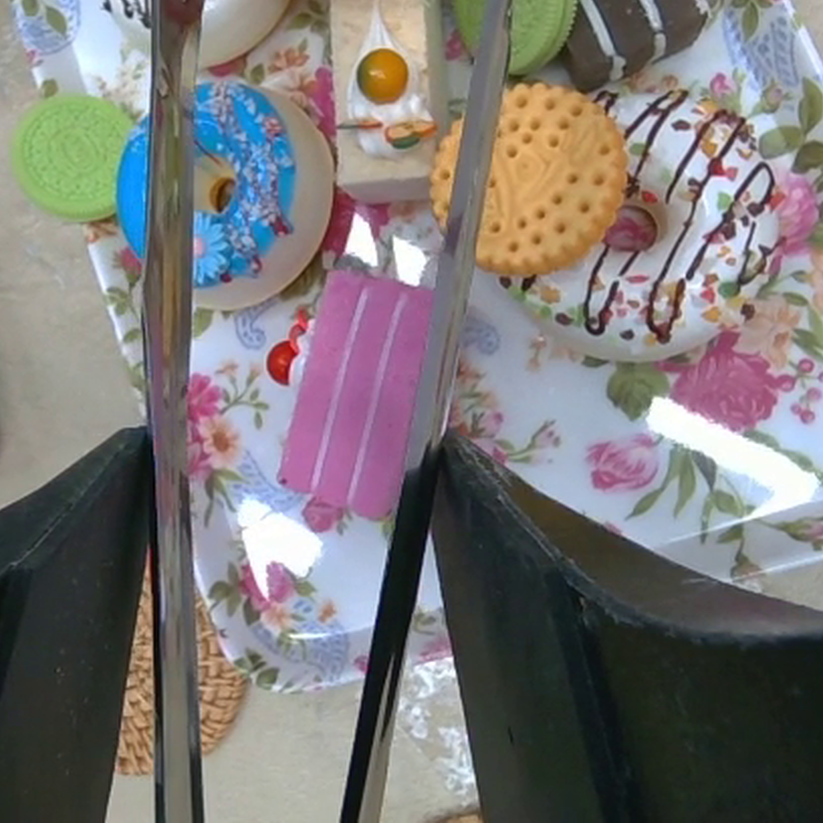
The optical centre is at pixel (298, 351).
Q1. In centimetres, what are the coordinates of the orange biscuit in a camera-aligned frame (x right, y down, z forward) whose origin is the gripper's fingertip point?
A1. (6.3, -5.9, 3.9)

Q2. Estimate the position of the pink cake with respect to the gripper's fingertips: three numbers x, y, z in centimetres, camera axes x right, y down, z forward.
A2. (1.5, 0.6, 7.2)

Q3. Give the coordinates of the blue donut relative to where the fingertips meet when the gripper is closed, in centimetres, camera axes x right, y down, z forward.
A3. (-1.4, -7.7, 7.7)

